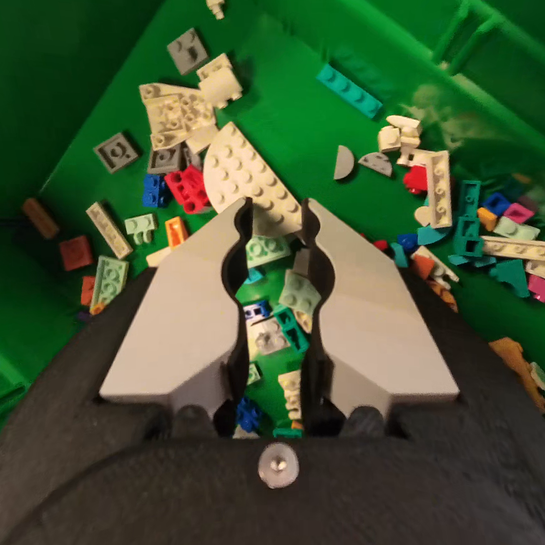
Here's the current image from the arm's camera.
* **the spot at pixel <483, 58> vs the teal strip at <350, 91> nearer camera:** spot at pixel <483, 58>
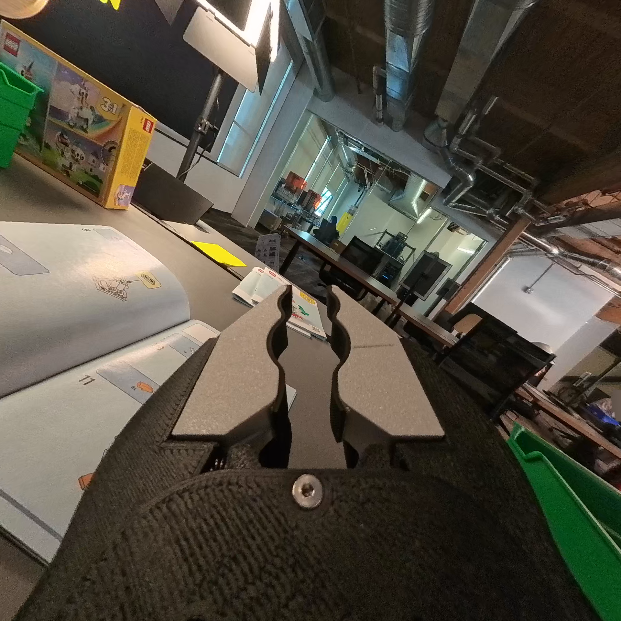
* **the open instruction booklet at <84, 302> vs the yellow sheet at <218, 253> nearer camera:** open instruction booklet
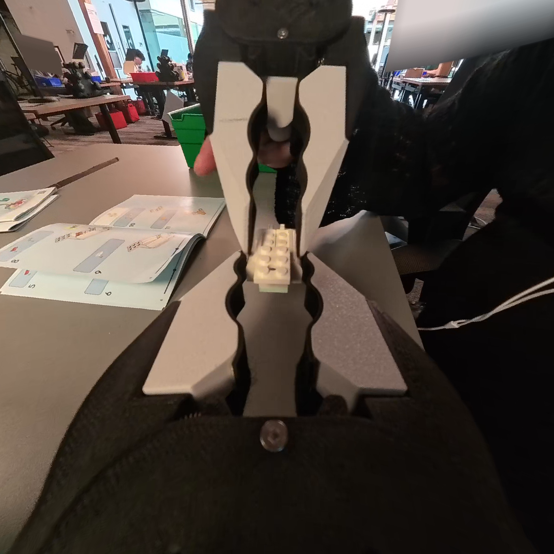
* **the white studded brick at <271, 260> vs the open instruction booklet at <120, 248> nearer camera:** white studded brick
